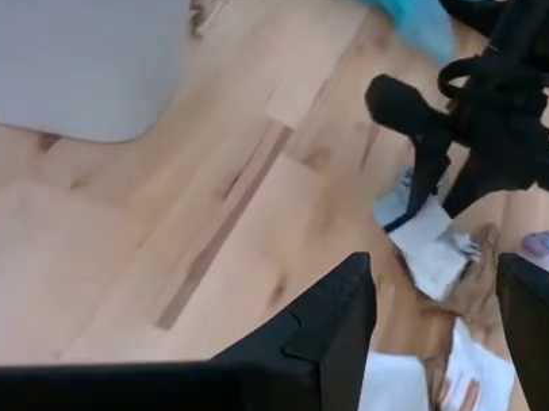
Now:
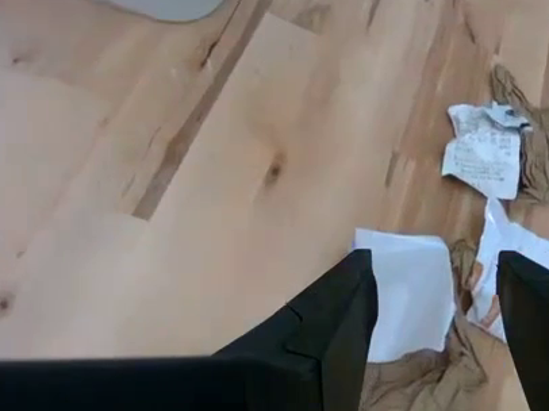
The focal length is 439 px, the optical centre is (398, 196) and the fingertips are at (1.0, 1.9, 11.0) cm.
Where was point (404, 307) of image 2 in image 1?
out of view
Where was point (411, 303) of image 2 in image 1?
out of view
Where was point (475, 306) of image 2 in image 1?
out of view
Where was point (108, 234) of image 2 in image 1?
[134, 342]
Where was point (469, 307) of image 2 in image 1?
out of view
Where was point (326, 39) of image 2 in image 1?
[327, 177]
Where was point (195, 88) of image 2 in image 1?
[218, 215]
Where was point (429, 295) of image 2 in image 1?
out of view
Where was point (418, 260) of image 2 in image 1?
[396, 379]
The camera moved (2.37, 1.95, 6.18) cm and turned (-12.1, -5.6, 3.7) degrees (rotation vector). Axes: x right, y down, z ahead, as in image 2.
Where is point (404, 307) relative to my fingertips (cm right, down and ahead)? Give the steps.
Match in image 1: out of view, so can't triangulate
Estimated depth ≈ 23.4 cm
Right of the camera = (x - centre x) · depth / focal length = (404 - 398) · 23.4 / 439 = 0.3 cm
Down from the camera = (y - centre y) · depth / focal length = (307 - 196) · 23.4 / 439 = 5.9 cm
From the fingertips = (right, down, depth) - fingertips = (0.3, 5.9, 23.4) - (1.0, 1.9, 11.0) = (-0.7, 4.0, 12.4) cm
Between the fingers? no
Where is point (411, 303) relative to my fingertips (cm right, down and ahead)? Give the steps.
Match in image 1: out of view, so can't triangulate
Estimated depth ≈ 23.0 cm
Right of the camera = (x - centre x) · depth / focal length = (411 - 398) · 23.0 / 439 = 0.7 cm
Down from the camera = (y - centre y) · depth / focal length = (303 - 196) · 23.0 / 439 = 5.6 cm
From the fingertips = (right, down, depth) - fingertips = (0.7, 5.6, 23.0) - (1.0, 1.9, 11.0) = (-0.3, 3.7, 12.0) cm
Between the fingers? no
